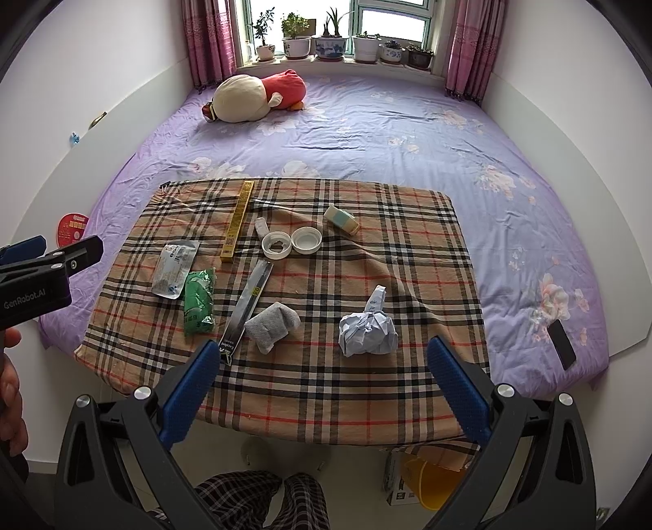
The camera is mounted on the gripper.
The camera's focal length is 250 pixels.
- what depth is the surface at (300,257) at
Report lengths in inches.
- 13.0 inches
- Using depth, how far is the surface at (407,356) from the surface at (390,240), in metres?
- 0.165 metres
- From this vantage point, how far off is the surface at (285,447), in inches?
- 29.8 inches
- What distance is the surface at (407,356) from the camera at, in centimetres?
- 25.8 centimetres
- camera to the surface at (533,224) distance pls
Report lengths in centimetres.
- 72.2 centimetres
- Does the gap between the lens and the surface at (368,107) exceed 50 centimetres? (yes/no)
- yes
